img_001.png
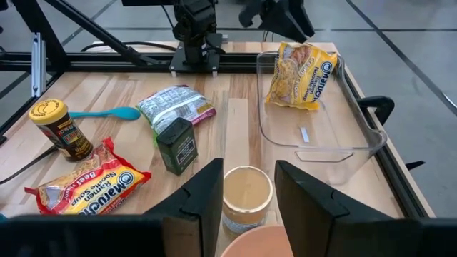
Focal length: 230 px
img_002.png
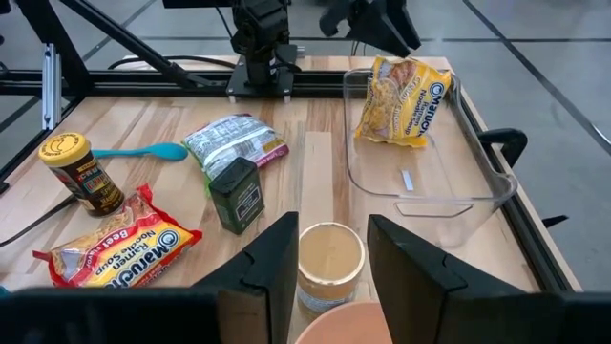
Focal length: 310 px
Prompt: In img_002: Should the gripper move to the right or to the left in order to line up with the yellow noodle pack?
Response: right

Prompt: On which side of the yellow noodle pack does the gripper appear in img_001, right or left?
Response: left

